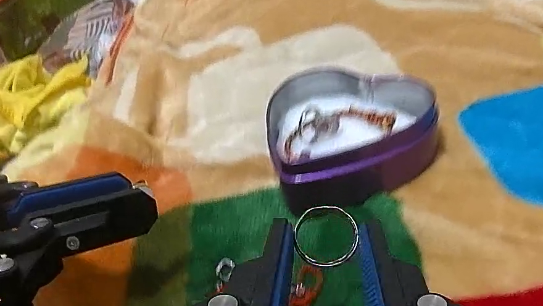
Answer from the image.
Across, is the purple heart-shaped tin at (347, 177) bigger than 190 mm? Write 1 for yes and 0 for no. 0
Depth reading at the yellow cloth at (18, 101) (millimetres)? 531 mm
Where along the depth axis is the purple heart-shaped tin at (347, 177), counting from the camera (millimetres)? 184 mm
